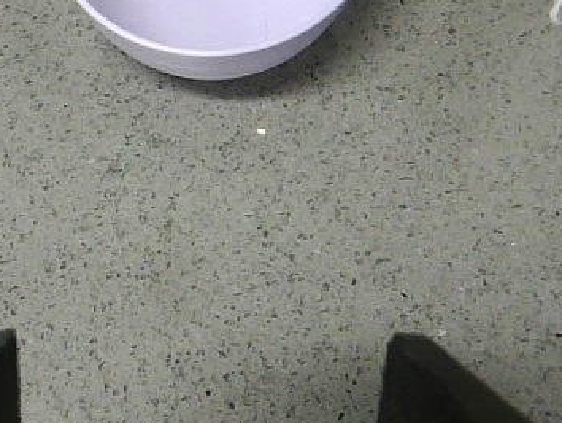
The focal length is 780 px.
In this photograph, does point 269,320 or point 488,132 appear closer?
point 269,320

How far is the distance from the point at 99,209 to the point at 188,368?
78 millimetres

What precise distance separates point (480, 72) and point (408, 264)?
0.328 ft

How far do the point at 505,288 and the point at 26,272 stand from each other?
19.6 cm

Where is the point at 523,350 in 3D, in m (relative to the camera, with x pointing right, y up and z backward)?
(0.093, -0.054, -0.321)

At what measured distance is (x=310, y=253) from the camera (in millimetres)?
331

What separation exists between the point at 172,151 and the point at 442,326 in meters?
0.134

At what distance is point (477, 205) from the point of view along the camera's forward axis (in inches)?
13.50

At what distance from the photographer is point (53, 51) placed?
360 mm

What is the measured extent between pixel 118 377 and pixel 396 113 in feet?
0.545

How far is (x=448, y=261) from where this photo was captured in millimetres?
333

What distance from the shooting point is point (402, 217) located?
0.339m

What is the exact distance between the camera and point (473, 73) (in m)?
0.367

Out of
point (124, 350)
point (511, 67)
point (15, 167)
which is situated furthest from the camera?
point (511, 67)

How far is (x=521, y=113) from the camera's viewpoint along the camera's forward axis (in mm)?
361

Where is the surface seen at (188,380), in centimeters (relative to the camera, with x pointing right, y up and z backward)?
(-3.6, -6.6, -30.9)

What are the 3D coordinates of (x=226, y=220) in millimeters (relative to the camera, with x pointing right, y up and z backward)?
(-23, -4, -334)

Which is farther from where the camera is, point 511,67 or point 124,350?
point 511,67

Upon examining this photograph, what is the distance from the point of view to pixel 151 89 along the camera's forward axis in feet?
1.162

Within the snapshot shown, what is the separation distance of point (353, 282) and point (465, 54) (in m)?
0.123

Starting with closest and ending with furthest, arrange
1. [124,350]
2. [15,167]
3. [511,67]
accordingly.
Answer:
[124,350] < [15,167] < [511,67]

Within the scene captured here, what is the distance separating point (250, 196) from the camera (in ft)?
1.111

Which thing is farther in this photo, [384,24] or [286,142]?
[384,24]
